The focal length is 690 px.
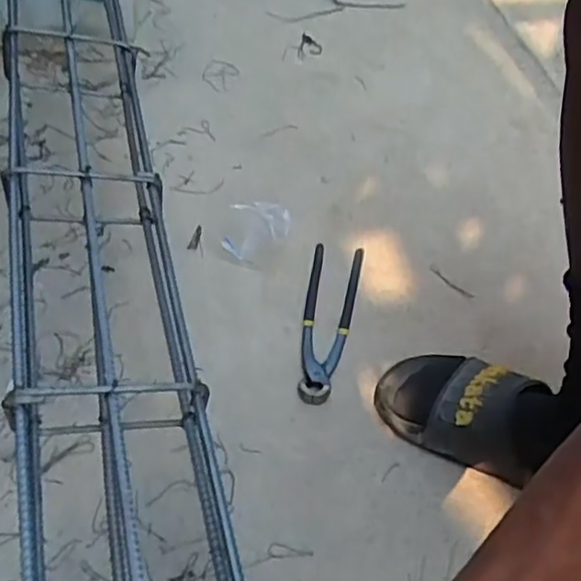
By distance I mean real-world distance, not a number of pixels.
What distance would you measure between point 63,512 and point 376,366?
318 mm

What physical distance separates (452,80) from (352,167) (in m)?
0.258

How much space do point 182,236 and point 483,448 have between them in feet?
1.342

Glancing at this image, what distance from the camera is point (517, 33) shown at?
3.629 ft

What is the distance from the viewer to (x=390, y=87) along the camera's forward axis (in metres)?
1.041

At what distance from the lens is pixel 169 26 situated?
1.084 metres

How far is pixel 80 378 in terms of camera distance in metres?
0.674

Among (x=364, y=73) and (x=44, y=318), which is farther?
(x=364, y=73)

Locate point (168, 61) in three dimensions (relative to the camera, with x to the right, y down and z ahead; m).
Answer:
(-0.176, -0.332, 1.035)

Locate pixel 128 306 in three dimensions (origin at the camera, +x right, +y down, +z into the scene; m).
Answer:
(-0.169, 0.017, 0.733)

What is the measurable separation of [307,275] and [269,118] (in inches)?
11.03

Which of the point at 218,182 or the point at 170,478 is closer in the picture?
the point at 170,478

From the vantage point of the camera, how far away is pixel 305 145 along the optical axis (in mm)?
935

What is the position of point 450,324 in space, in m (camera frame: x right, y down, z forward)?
(0.171, 0.036, 0.729)

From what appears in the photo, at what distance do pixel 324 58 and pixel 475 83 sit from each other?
0.229 m

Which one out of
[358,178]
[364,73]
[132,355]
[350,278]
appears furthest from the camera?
[364,73]

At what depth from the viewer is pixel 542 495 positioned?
0.332 metres

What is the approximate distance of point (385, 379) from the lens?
26.38 inches

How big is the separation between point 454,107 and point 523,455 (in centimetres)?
59.0

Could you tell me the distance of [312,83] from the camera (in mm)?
1023

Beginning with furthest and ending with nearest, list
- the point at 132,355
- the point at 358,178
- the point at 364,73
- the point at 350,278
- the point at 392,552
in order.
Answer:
the point at 364,73 > the point at 358,178 > the point at 350,278 > the point at 132,355 > the point at 392,552

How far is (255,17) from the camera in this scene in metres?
1.121

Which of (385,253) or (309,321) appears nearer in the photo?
(309,321)
